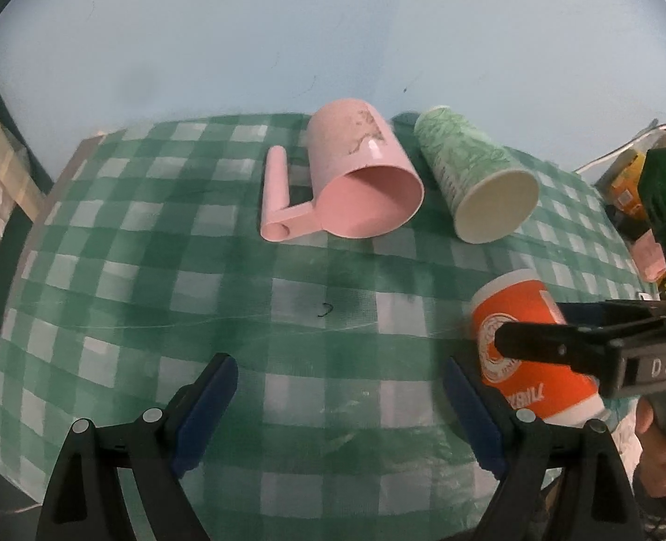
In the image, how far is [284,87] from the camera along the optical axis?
26.1cm

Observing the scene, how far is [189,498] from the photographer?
11.1 centimetres

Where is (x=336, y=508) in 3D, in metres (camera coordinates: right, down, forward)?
(0.002, 0.137, 0.124)

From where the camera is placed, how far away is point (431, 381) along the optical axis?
17.0cm

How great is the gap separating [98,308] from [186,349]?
81mm

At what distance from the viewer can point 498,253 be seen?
0.235 meters

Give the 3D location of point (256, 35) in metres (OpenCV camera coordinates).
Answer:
(-0.075, -0.227, 0.201)

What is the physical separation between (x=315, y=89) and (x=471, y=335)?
0.283 m

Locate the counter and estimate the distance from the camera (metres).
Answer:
(154, 289), 0.170 metres

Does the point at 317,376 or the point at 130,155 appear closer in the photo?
the point at 317,376

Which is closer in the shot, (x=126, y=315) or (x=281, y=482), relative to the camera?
(x=281, y=482)

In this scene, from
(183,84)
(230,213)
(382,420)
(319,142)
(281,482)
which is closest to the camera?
(281,482)

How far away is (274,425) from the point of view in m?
0.144

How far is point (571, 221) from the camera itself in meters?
0.297

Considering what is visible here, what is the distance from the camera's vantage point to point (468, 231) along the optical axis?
0.228m

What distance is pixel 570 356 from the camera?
0.082 m

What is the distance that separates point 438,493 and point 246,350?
0.505 ft

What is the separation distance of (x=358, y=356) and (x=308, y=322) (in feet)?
0.125
